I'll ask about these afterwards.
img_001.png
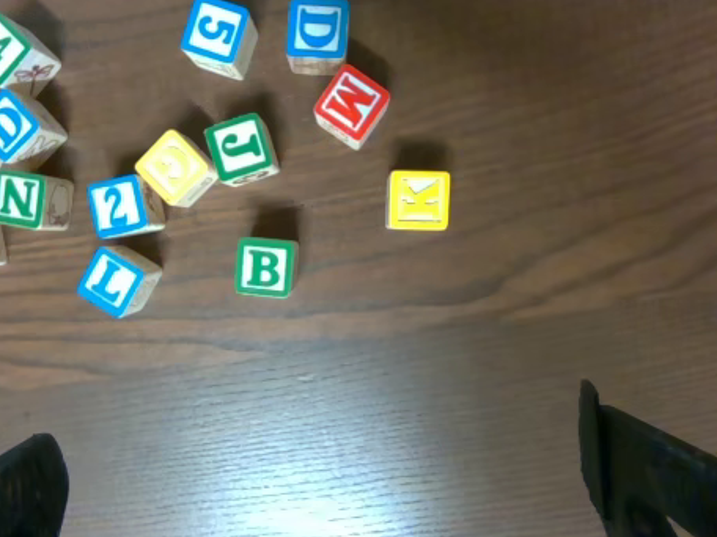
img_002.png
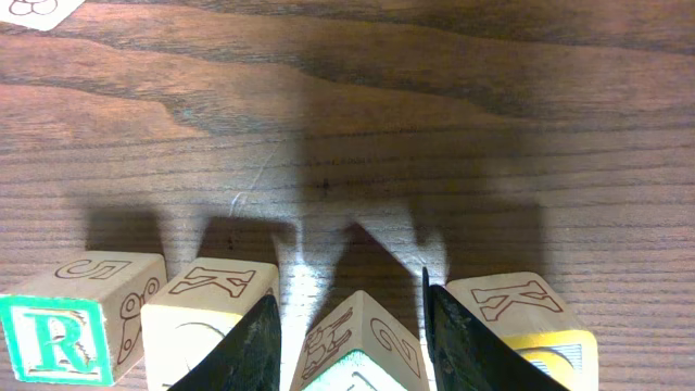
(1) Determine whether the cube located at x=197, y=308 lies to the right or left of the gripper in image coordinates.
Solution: Left.
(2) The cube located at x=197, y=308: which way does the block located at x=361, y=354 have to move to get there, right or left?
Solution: Left.
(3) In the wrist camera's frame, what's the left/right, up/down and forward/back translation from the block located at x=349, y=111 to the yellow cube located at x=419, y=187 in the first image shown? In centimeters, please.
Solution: 3.6 cm to the right, 4.0 cm down and 0.1 cm forward.
